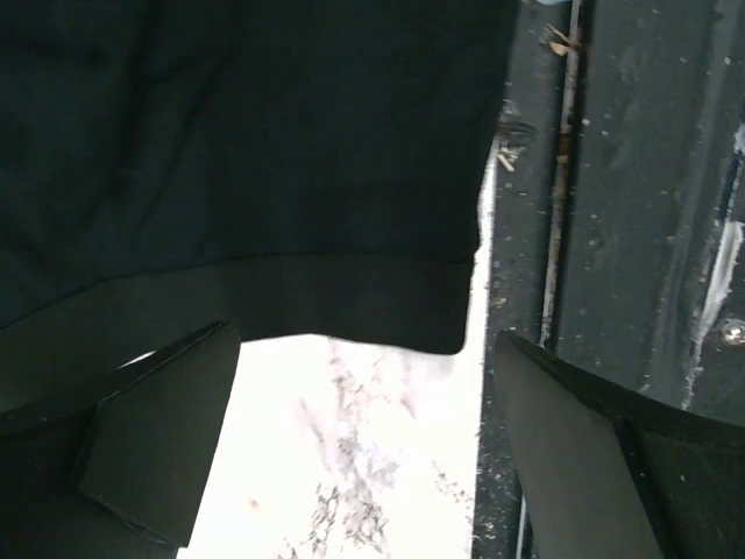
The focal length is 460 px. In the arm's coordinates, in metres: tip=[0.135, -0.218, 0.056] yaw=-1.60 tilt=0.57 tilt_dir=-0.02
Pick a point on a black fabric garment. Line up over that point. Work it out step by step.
Black fabric garment: at (262, 165)
Where the gripper would land: (360, 301)
Gap right in the picture ≈ -0.036 m
Gap up in the picture ≈ 0.054 m
Picture right, in the arm's axes = (cos(yaw), sin(yaw)) = (cos(-1.60), sin(-1.60)) = (-0.029, -1.000)
Picture up, in the arm's axes = (-sin(yaw), cos(yaw)) = (1.000, -0.029)
Move = gap right × picture right + gap up × picture up = -0.036 × (-0.029, -1.000) + 0.054 × (1.000, -0.029) = (0.055, 0.034) m
Target = tip + move = (0.135, -0.218) + (0.055, 0.034) = (0.190, -0.184) m
Distance to move = √(0.055² + 0.034²) = 0.065 m
Lined up before moving (within 0.02 m)? 0.065 ≥ 0.02, so no
